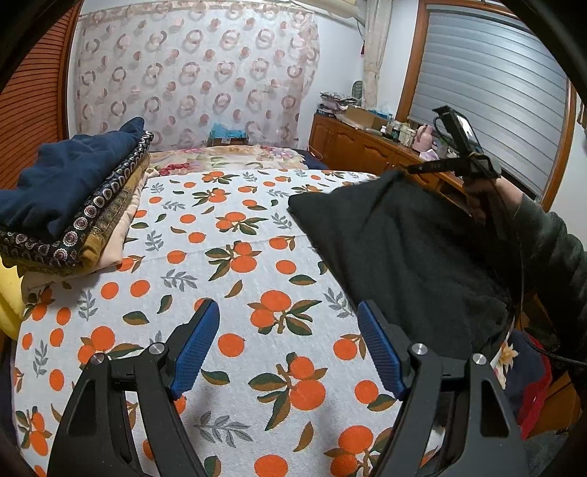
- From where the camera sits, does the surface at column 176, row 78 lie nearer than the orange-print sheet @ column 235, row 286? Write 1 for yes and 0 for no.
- 0
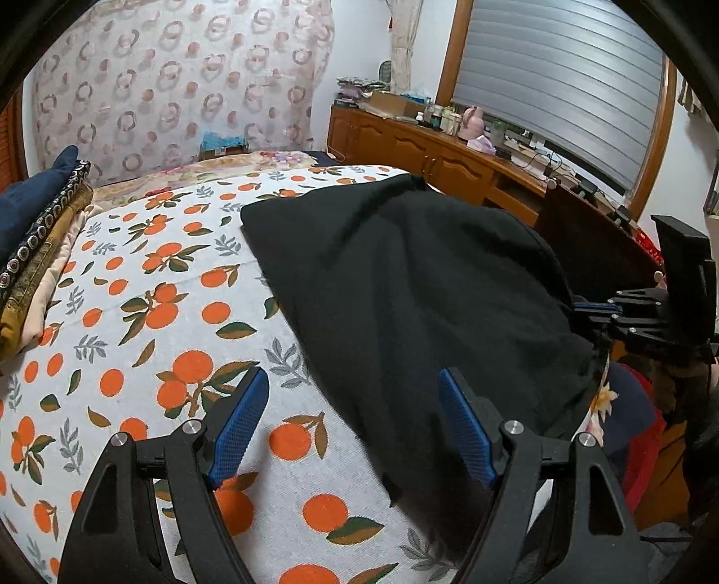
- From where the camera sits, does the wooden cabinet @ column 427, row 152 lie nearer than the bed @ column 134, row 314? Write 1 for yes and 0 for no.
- 0
